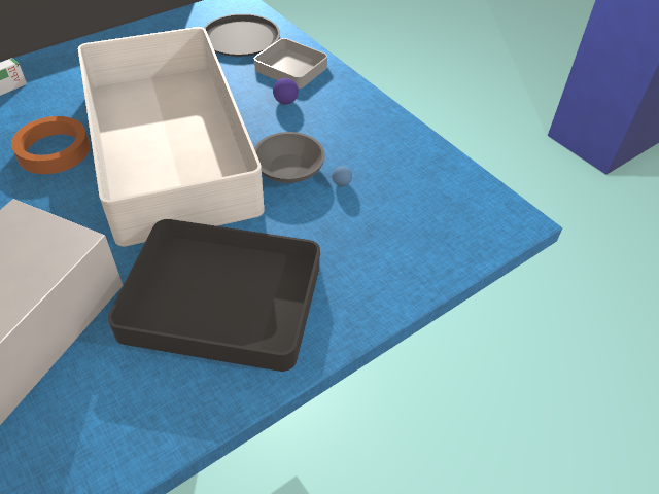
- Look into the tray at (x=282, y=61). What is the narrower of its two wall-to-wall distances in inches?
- 3 inches
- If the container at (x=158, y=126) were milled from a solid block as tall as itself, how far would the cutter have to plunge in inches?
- 3 inches
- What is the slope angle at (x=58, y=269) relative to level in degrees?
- 0 degrees
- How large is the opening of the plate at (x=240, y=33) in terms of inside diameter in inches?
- 5 inches
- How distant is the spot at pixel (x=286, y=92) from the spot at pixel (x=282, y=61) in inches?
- 5 inches
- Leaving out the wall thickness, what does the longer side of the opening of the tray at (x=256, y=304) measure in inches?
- 8 inches
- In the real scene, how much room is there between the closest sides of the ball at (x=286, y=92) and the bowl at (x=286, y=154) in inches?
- 4 inches
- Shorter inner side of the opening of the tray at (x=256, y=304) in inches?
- 6 inches
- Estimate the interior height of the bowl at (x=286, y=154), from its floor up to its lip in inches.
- 1 inch
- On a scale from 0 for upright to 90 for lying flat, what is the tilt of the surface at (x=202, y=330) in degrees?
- 90 degrees
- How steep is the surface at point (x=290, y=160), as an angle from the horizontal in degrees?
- 1 degree
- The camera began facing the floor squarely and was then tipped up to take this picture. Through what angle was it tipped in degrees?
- 42 degrees
